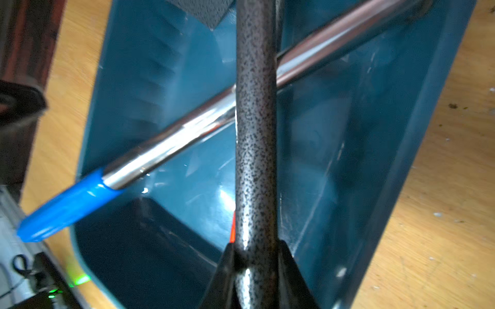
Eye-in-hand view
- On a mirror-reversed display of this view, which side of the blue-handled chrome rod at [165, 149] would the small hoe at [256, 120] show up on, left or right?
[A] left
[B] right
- A
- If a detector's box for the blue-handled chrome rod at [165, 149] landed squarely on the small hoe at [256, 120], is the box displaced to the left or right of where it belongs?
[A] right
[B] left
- A
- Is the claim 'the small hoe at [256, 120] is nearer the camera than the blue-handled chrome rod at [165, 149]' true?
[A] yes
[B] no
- A
